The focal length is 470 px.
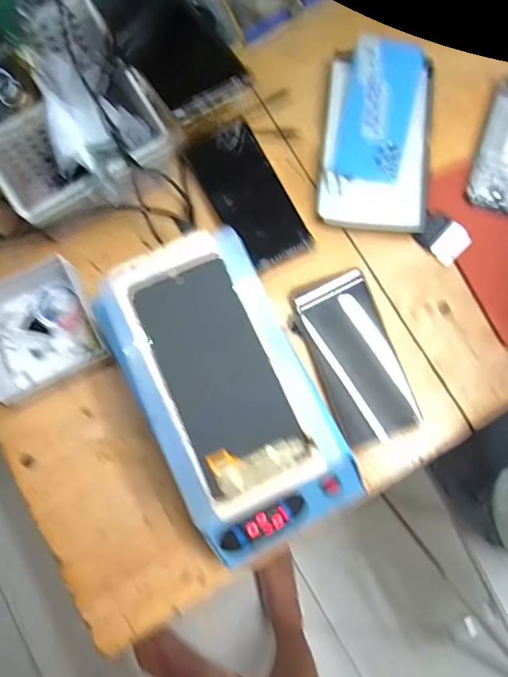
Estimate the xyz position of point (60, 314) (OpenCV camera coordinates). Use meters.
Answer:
(-0.187, -0.024, 0.458)

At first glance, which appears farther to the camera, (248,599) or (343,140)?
(248,599)

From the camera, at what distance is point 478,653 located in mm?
994

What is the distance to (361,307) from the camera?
47.1 cm

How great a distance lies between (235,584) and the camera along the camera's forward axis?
110.0cm

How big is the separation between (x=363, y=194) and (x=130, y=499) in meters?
0.378

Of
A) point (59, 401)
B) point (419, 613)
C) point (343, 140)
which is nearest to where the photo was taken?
point (59, 401)

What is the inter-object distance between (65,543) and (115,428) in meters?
0.110

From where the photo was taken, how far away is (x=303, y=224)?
487mm

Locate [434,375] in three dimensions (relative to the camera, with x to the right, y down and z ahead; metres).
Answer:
(0.177, 0.036, 0.465)

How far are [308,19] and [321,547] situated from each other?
106.3 centimetres

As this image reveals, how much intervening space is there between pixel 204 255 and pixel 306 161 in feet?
0.718

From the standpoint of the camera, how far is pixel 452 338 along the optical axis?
47.2 centimetres

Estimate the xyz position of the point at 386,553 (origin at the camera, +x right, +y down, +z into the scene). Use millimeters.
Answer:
(308, 501, 1104)

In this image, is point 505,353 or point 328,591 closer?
point 505,353

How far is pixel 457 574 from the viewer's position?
0.767 meters

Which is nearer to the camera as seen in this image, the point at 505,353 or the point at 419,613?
the point at 505,353

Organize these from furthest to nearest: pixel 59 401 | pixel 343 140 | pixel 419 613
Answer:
pixel 419 613
pixel 343 140
pixel 59 401

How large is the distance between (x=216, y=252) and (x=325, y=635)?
108.0 cm

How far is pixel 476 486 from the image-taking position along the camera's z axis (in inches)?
23.72

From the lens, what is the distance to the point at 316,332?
0.471 metres

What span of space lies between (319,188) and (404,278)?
0.127 m

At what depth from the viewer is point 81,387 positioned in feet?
1.471
